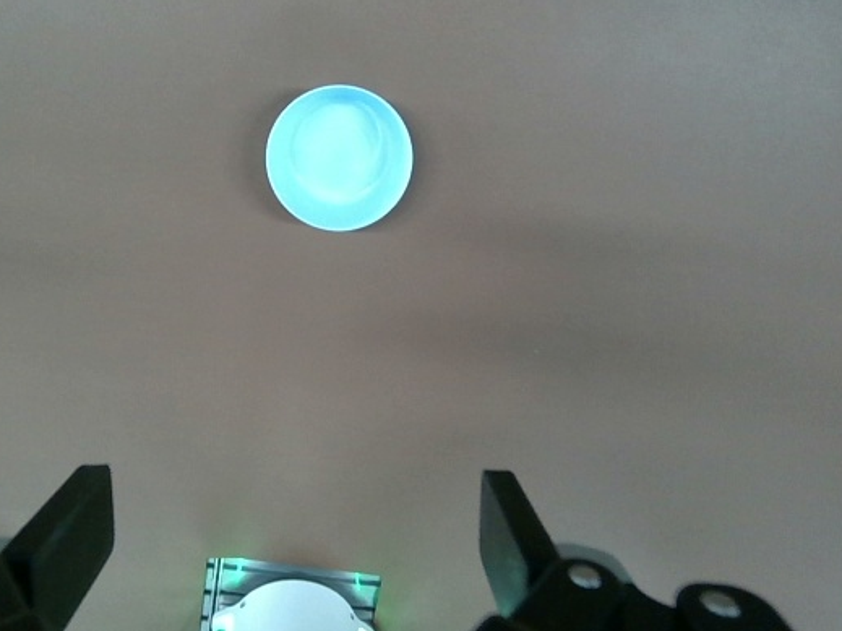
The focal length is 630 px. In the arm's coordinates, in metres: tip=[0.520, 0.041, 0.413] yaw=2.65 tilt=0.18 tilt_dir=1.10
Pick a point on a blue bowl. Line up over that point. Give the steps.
Blue bowl: at (336, 143)
Where the gripper would land: (323, 187)
Error right in the picture: about 0.012 m
Error up in the picture: about 0.038 m
Picture right, in the arm's axes = (cos(yaw), sin(yaw)) = (cos(2.65), sin(2.65)) = (-0.882, 0.472)
Picture up, in the arm's axes = (-sin(yaw), cos(yaw)) = (-0.472, -0.882)
Move = error right * picture right + error up * picture up = 0.012 * (-0.882, 0.472) + 0.038 * (-0.472, -0.882) = (-0.029, -0.028) m
New position = tip + move = (0.520, 0.041) + (-0.029, -0.028) = (0.491, 0.013) m
Distance to move = sqrt((-0.029)^2 + (-0.028)^2) = 0.040 m
Lined up before moving (within 0.02 m)? 0.040 >= 0.02, so no
